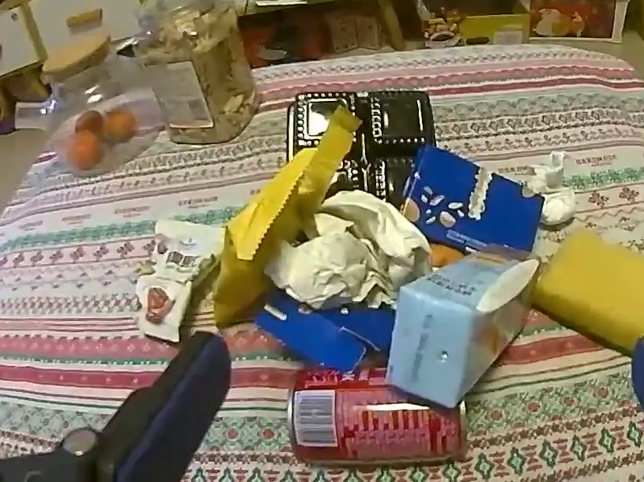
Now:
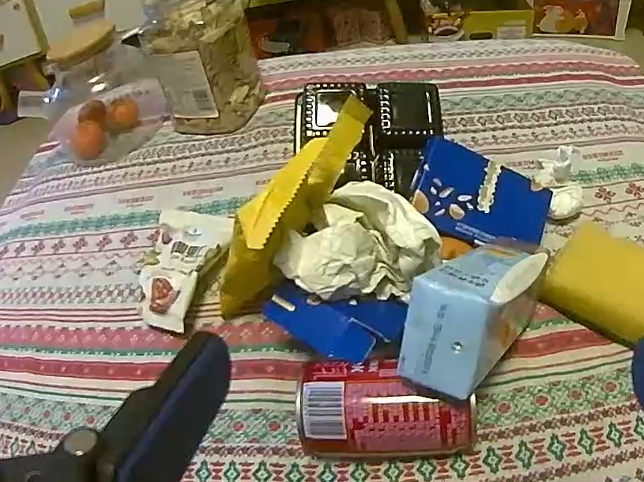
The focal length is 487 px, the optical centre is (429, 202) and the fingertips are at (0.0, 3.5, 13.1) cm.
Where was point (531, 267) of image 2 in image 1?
[521, 274]
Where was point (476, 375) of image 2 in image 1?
[464, 383]
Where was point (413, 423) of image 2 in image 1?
[403, 431]
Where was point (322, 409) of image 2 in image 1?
[313, 417]
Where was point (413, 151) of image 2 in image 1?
[405, 159]
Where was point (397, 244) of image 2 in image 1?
[387, 253]
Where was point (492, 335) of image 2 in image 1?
[480, 343]
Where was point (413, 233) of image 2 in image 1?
[403, 241]
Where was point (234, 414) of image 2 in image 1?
[229, 422]
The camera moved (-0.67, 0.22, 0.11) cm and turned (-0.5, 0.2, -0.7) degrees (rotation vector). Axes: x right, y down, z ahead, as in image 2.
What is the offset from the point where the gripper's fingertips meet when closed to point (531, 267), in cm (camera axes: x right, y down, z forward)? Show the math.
In image 1: (521, 274)
Lens distortion: small
Corrected for the turn = (521, 274) rotated by (0.5, -0.2, 0.7) degrees = (518, 271)
Shift in x = 518 - 531 = -13 px
Pixels from centre = 518 - 429 = 89 px
Depth = (focal length × move right - pixels from centre × move ahead) / shift = (487 × (-0.67) - 89 × 0.11) / (-13) = (-326.29 - 9.79) / (-13) = -336.08 / (-13) = 25.9 cm
Right of the camera = (x - centre x) × depth / focal length = (531 - 429) × 25.9 / 487 = 5.4 cm
Down from the camera = (y - centre y) × depth / focal length = (267 - 202) × 25.9 / 487 = 3.5 cm
Offset = (right, down, depth) - fingertips = (5.4, 3.5, 25.9) - (0.0, 3.5, 13.1) = (5.4, 0.0, 12.8) cm
Between the fingers? no
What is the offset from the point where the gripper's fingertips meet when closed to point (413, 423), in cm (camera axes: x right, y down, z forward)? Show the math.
In image 1: (403, 431)
Lens distortion: too large to triangulate
Depth by eye ≈ 21.0 cm
Right of the camera ≈ -0.7 cm
Down from the camera ≈ 10.3 cm
Offset = (right, down, depth) - fingertips = (-0.7, 10.3, 21.0) - (0.0, 3.5, 13.1) = (-0.7, 6.8, 7.9) cm
Between the fingers? no
